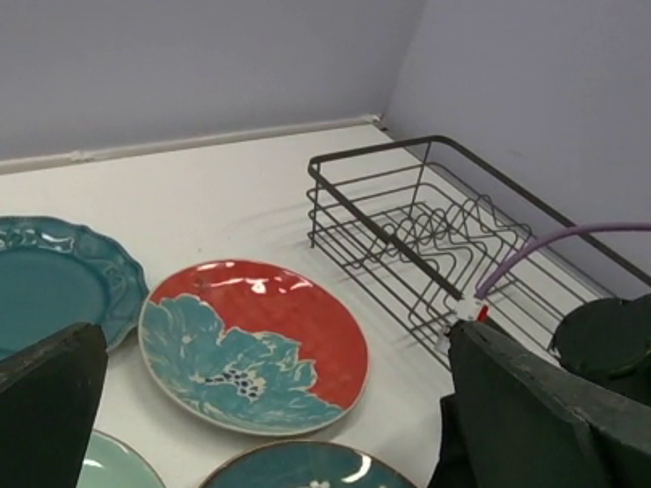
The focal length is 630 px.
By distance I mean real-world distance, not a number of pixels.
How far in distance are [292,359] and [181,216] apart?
23.9cm

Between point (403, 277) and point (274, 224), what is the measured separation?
0.167m

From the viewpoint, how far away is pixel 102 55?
2.381 ft

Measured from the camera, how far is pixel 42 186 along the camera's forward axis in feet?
2.285

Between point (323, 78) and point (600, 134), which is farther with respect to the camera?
point (323, 78)

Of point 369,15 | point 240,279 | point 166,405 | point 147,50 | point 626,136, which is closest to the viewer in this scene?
point 166,405

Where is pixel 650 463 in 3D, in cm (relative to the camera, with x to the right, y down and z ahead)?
(3.4, 2.3, 6.6)

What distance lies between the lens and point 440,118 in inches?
41.13

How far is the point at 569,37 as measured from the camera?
85.8 cm

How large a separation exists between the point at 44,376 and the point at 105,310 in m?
0.478

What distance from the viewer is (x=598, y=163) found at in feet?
2.837

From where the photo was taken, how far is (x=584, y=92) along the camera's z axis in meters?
0.861

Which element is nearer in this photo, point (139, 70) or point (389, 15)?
point (139, 70)

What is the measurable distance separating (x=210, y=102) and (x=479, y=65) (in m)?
0.412

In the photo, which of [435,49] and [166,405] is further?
[435,49]

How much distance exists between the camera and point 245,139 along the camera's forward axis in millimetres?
924

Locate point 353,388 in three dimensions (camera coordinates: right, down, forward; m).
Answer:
(0.025, 0.129, 0.560)

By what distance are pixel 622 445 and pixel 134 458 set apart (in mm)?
452

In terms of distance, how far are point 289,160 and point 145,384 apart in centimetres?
45.4

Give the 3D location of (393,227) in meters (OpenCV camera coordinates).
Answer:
(0.089, -0.021, 0.835)

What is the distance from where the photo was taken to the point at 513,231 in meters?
0.921

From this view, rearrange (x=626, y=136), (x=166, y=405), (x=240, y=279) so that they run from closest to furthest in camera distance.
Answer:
(x=166, y=405)
(x=240, y=279)
(x=626, y=136)

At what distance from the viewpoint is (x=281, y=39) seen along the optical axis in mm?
883
